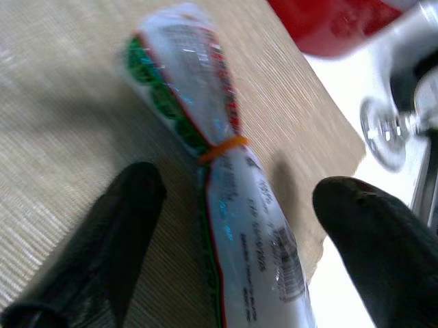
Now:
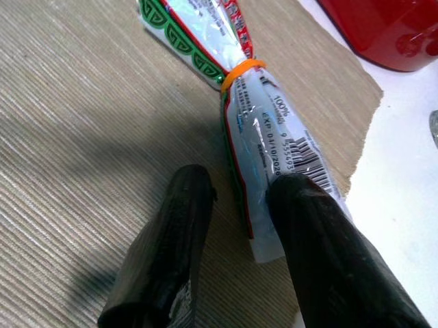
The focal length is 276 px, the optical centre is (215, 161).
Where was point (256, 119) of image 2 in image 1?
moved
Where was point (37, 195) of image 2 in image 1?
out of view
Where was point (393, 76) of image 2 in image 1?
[324, 58]
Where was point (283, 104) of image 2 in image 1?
moved
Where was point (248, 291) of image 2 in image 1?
out of view
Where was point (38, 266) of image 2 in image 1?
out of view
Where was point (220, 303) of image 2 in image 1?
out of view
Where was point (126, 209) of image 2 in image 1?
out of view
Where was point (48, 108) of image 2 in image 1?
out of view
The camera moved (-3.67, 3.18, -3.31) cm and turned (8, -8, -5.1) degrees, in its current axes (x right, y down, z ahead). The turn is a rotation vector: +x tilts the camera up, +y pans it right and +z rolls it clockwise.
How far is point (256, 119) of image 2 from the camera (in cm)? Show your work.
In image 1: it moved, so can't triangulate
Depth ~ 10.6 cm
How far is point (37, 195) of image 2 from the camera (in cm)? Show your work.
In image 1: out of view, so can't triangulate
Depth ~ 8.4 cm
